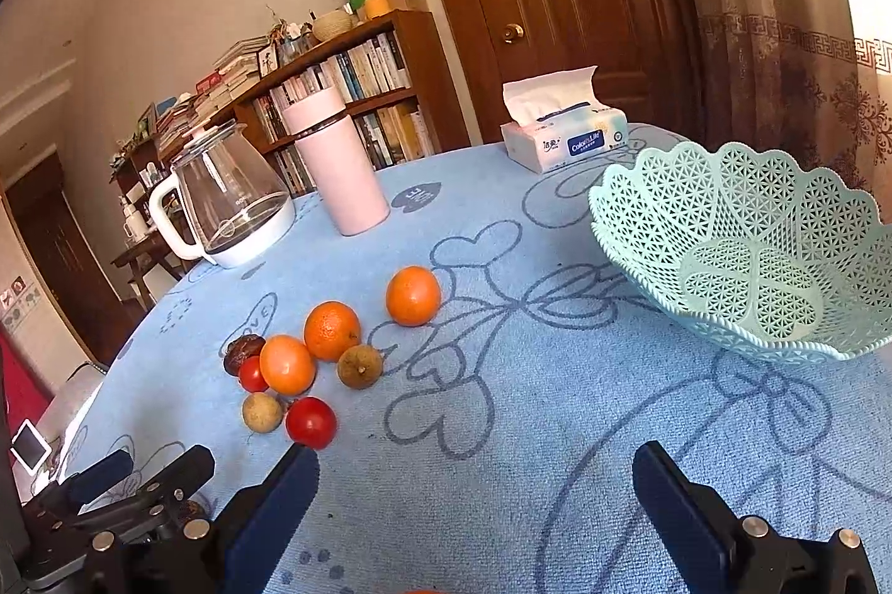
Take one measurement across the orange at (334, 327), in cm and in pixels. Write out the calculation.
Physical size ≈ 3.9 cm
Edges: (307, 348), (354, 312)
Size in the image = √((354 − 307)² + (348 − 312)²) = 59 px
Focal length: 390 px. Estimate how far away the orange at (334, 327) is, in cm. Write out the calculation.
Distance = focal length × physical size ÷ size in the image = 390 × 3.9 ÷ 59 = 25.8 cm
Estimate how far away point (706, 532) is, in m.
0.064
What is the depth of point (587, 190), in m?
0.330
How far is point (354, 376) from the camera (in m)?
0.217
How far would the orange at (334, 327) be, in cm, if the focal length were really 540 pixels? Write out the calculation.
Distance = focal length × physical size ÷ size in the image = 540 × 3.9 ÷ 59 = 35.7 cm
